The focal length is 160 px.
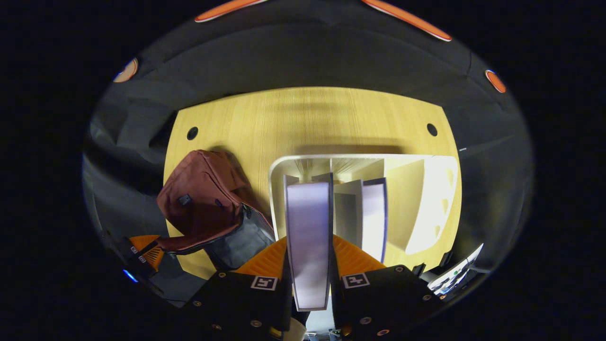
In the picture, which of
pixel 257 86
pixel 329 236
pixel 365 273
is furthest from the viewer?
pixel 257 86

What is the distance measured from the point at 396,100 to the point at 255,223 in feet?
2.013

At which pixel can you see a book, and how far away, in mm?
(308,246), 105 mm

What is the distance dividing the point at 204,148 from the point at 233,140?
118 mm

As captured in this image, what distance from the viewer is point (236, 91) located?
384 millimetres

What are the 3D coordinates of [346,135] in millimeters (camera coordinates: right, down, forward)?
(117, -121, 398)

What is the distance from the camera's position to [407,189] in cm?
24.9

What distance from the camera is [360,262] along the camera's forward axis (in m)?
0.084

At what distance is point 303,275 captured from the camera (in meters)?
0.102

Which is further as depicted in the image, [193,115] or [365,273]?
[193,115]

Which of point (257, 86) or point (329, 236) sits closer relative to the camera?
point (329, 236)

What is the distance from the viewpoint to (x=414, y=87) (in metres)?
0.288

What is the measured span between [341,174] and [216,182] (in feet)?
0.953

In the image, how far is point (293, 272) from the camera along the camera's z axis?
0.102 m

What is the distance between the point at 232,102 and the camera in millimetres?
437

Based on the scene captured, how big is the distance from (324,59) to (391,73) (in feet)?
0.571

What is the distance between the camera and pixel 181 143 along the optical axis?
42.5cm

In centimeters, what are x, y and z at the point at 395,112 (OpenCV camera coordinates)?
(30.0, -22.9, 39.7)
